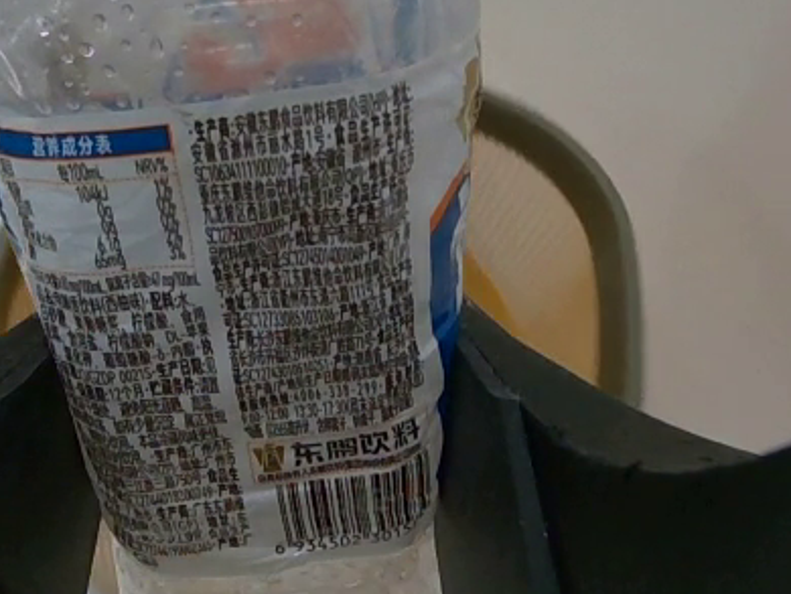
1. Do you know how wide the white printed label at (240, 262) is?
Approx. 0.049 m
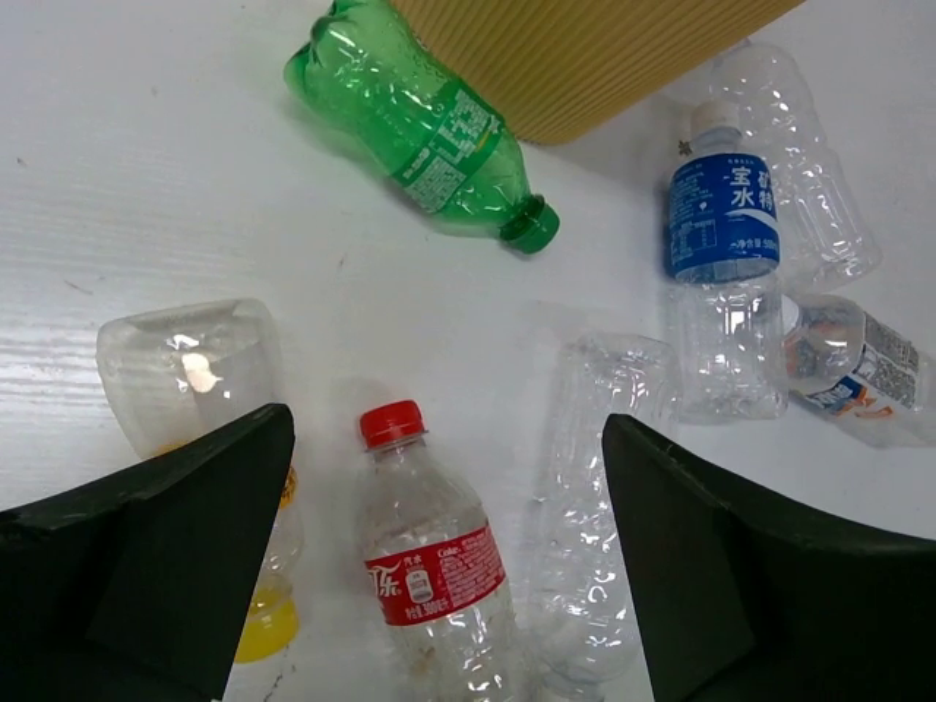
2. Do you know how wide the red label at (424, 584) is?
Approx. 0.030 m
